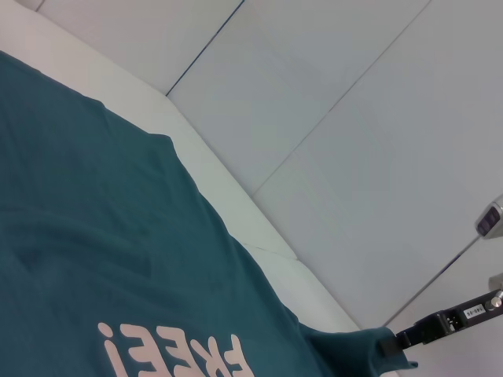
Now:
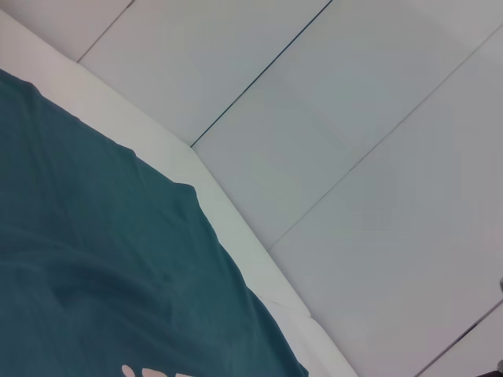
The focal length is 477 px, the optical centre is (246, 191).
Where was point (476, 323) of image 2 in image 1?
[459, 255]
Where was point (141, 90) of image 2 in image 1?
[108, 37]
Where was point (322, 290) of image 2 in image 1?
[307, 232]
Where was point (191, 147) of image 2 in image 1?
[166, 95]
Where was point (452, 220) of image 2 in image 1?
[433, 155]
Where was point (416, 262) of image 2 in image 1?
[399, 199]
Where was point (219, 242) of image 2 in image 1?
[199, 191]
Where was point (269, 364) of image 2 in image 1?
[254, 309]
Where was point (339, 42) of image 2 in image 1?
out of view
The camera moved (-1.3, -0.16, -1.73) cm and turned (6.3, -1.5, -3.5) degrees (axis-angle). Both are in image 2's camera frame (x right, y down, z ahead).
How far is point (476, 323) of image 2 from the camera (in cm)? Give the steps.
In image 1: (459, 255)
Lens distortion: small
Without the rotation = (459, 255) rotated by (-6.3, 1.5, 3.5) degrees = (473, 324)
Disparity in x = 473 - 476 = -3 px, too small to triangulate
Depth ≈ 78.7 cm
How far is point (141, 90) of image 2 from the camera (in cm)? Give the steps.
In image 1: (108, 37)
Lens distortion: small
Without the rotation = (108, 37) rotated by (-6.3, 1.5, 3.5) degrees = (133, 87)
Disparity in x = 133 - 141 = -8 px, too small to triangulate
Depth ≈ 106.9 cm
